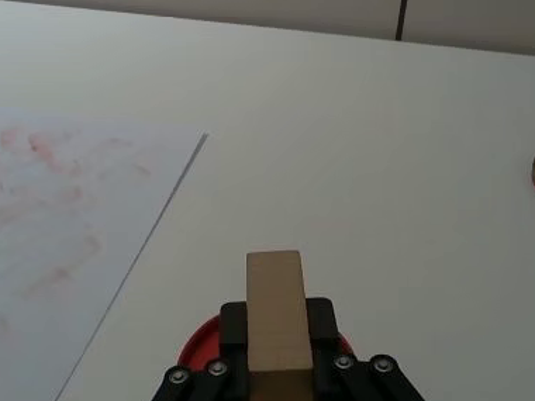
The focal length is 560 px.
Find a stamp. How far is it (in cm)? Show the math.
Location: (276, 317)
Edges: (246, 339), (308, 336)
Apparent size = √((308 − 246)² + (339 − 336)²) = 62 px
True size ≈ 1.7 cm
Depth = focal length × true size / apparent size = 560 × 1.7 / 62 = 15.4 cm
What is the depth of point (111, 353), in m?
0.21
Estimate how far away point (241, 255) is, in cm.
25.1
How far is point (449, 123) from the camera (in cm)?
33.6
